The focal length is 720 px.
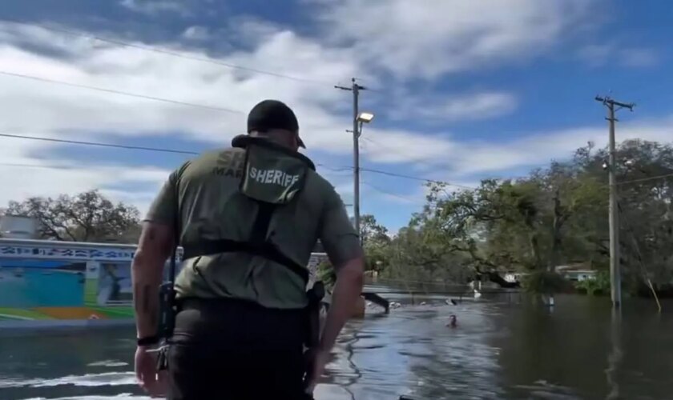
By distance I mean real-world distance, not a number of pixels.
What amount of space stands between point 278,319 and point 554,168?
4167cm

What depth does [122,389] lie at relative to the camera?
29.5 feet

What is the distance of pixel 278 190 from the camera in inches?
85.2

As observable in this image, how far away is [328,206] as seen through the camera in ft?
7.40

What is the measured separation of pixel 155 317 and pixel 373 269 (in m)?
50.1

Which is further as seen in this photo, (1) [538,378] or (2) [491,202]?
(2) [491,202]

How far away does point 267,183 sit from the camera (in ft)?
7.10

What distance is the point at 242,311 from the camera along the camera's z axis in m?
2.07

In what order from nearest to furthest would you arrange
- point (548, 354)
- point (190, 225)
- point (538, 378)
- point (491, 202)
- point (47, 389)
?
point (190, 225) → point (47, 389) → point (538, 378) → point (548, 354) → point (491, 202)

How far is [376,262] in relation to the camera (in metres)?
49.8

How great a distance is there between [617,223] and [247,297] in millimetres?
35222

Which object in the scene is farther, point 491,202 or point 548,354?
point 491,202

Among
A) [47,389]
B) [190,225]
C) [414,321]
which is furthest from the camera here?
[414,321]

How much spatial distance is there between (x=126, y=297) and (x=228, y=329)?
61.5 ft

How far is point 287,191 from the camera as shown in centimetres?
217

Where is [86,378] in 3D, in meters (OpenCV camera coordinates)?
(-3.42, 2.44, 9.87)

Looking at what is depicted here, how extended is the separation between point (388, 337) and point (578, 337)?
4.98 meters

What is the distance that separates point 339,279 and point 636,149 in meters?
43.5

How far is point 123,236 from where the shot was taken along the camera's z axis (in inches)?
1966

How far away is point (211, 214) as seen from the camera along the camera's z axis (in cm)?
215

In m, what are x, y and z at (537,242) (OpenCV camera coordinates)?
(11.15, 2.33, 40.00)

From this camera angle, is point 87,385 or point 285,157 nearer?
point 285,157

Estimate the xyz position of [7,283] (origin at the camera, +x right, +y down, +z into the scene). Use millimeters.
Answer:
(-8081, 2057, 17766)
